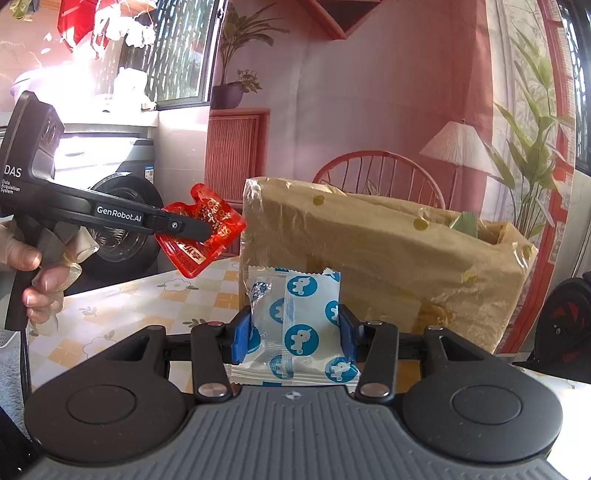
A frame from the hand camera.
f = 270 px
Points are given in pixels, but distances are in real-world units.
measured distance point (395, 462) to point (449, 304): 7 inches.
lens-to-point (484, 48) distance: 20 inches.
measured depth of point (280, 312): 5 inches.
